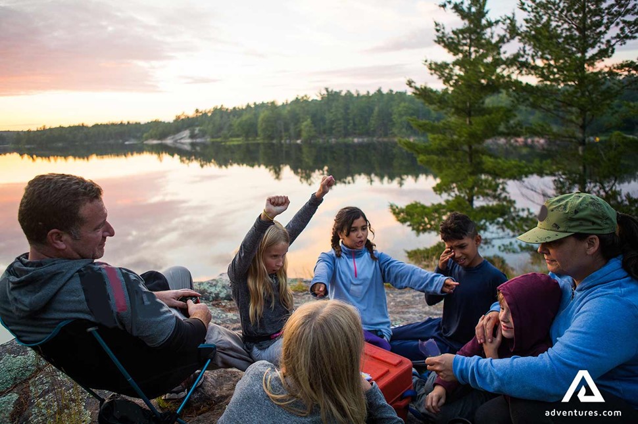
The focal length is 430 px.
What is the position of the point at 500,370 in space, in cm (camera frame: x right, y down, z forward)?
(88, 76, 209)

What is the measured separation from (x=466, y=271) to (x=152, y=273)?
7.53 ft

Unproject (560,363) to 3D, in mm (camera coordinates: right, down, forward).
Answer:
(1083, 679, 1949)

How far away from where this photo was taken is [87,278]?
193 cm

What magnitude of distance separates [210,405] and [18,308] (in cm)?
155

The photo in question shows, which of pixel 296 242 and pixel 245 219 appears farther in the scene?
pixel 245 219

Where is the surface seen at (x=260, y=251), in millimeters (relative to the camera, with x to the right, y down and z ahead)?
(-416, 279, 3064)

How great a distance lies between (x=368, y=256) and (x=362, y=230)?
257 mm

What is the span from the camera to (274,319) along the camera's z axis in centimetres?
313

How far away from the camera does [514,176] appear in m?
14.6

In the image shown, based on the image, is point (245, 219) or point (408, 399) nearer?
point (408, 399)

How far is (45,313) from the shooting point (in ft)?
6.27

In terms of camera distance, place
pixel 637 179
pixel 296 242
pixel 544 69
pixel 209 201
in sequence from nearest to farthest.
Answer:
pixel 544 69
pixel 296 242
pixel 637 179
pixel 209 201

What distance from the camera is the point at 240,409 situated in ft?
5.88

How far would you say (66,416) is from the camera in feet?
9.00

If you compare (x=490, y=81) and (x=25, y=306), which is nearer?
(x=25, y=306)

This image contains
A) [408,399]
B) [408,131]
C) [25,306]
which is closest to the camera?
[25,306]

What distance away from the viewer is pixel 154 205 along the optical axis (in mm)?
20938

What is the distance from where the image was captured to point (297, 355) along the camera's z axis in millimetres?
1739

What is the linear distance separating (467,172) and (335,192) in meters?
12.1

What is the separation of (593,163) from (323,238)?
349 inches

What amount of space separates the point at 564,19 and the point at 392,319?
11809mm

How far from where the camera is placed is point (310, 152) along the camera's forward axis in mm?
60594
